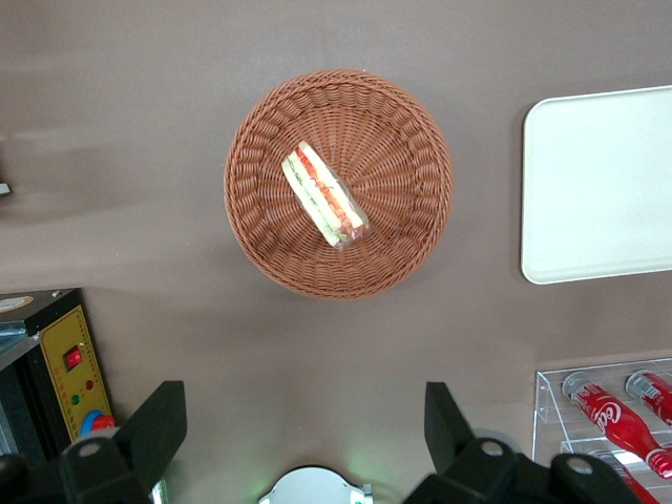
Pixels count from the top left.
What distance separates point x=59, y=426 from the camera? about 20.8 inches
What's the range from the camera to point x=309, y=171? about 20.0 inches
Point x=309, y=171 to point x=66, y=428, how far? about 18.5 inches
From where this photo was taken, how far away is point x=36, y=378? about 19.6 inches
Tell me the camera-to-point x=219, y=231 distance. about 23.1 inches
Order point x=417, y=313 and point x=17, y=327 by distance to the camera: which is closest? point x=17, y=327
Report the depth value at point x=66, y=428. about 21.3 inches
